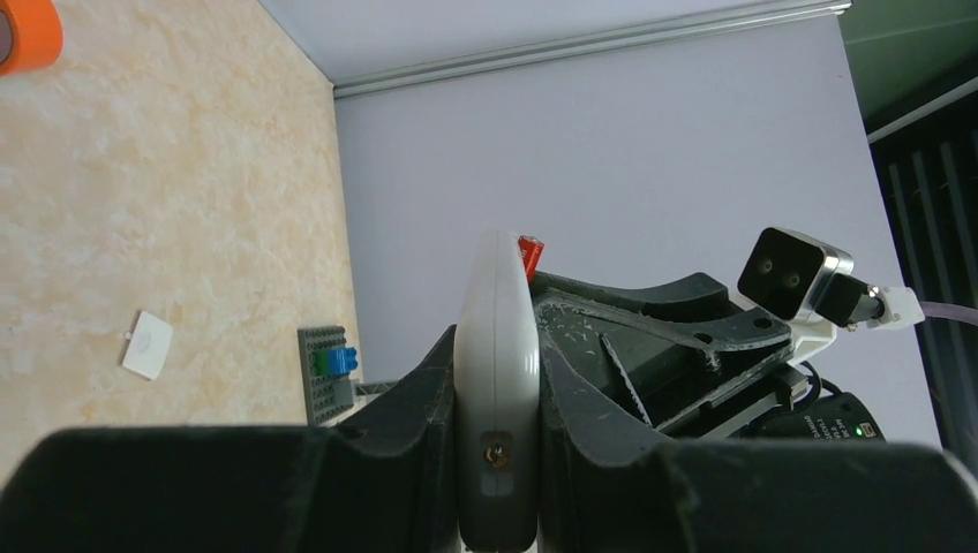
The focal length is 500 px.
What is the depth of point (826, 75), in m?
0.877
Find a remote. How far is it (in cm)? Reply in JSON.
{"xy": [496, 380], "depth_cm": 9.4}
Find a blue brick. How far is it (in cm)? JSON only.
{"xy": [340, 361], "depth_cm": 67.0}
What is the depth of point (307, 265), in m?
0.701
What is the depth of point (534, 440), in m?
0.096
